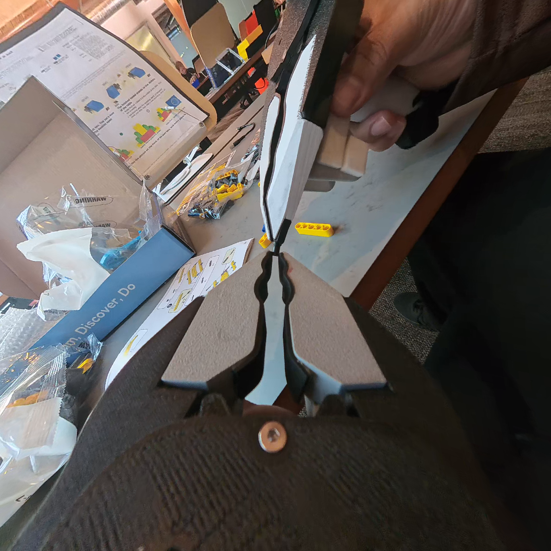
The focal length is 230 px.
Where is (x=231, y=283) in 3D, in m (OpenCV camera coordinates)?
(-0.020, 0.003, 0.103)

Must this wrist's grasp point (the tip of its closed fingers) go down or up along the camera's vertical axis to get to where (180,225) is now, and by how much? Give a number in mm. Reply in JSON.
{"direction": "up", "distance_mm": 68}

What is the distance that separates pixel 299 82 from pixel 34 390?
336 millimetres

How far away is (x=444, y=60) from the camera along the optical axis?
0.465 feet

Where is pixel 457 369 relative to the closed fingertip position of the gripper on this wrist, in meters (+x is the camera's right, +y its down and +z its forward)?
(0.160, 0.097, 0.050)

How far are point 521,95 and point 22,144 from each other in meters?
1.782

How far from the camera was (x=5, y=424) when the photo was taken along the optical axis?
17.7 cm

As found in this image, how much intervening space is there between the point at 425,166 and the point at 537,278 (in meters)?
0.118

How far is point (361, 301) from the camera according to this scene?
0.160 metres

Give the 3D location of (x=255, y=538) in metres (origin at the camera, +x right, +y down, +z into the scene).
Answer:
(-0.003, 0.043, 0.038)

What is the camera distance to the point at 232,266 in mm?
250

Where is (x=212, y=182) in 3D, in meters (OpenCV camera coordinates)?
(-0.107, -0.159, 0.395)

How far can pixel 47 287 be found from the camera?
18.22 inches

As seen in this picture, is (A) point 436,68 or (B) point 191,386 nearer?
(B) point 191,386

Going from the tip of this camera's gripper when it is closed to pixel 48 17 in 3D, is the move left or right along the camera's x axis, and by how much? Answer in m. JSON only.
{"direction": "left", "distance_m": 0.549}

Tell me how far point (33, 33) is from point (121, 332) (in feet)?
2.557

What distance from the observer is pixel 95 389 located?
256 mm

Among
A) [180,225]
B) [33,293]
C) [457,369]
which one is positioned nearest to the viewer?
[457,369]

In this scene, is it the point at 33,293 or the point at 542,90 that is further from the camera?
the point at 542,90

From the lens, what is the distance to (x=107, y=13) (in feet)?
15.933

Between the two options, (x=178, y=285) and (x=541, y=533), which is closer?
(x=541, y=533)

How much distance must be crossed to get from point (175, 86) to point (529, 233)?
0.738 meters

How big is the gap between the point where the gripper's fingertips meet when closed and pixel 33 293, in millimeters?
572

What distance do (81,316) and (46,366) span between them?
2.57 inches

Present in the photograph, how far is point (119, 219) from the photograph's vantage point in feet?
1.138

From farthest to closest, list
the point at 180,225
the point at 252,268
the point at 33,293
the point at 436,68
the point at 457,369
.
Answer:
the point at 33,293 → the point at 180,225 → the point at 457,369 → the point at 436,68 → the point at 252,268

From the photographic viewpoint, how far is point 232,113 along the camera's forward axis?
4.411 m
